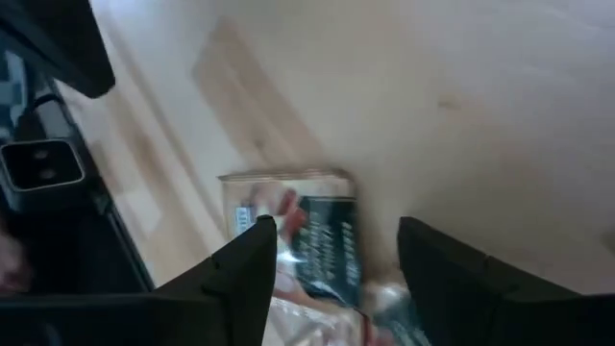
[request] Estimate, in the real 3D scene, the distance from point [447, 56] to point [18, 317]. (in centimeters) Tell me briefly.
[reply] Estimated: 10.2 cm.
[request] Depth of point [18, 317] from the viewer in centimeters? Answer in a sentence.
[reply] It's 3.5 cm away.
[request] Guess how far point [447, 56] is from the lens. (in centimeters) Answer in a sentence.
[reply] The camera is 8.7 cm from point [447, 56].
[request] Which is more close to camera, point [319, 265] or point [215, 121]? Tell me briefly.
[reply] point [319, 265]
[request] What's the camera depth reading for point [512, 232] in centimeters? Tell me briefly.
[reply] About 8.5 cm from the camera.
